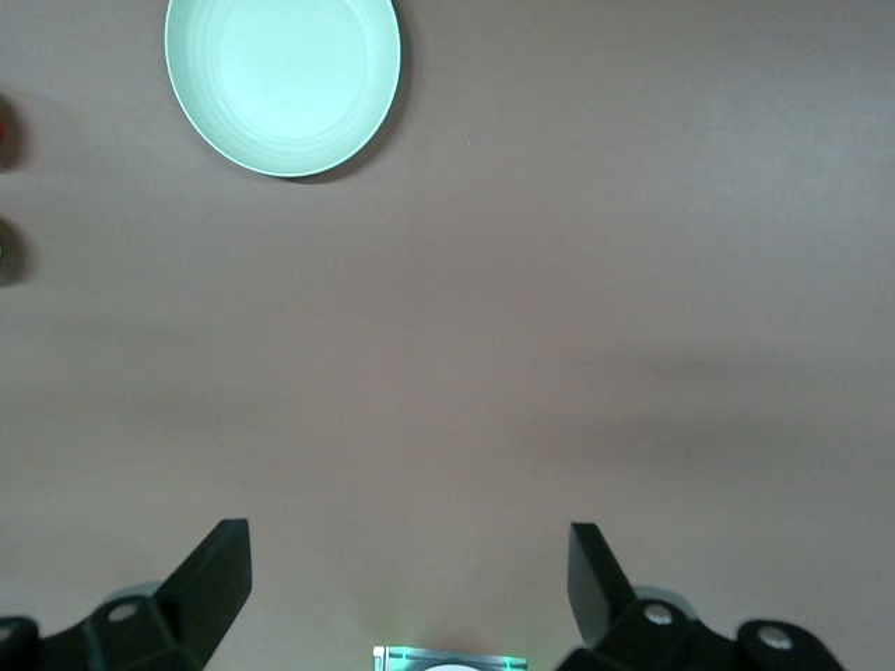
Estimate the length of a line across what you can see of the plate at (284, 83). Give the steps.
True size: about 21.7 cm
Opposite edges: (174, 88), (396, 88)
Size in pixels = 396 - 174 = 222 px
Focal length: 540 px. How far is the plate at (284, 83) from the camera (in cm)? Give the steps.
Depth = focal length * true size / size in pixels = 540 * 21.7 / 222 = 52.8 cm
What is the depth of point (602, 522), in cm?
61.6
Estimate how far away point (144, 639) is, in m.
0.10
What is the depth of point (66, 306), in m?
0.60
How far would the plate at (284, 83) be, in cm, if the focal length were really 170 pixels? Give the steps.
Depth = focal length * true size / size in pixels = 170 * 21.7 / 222 = 16.6 cm
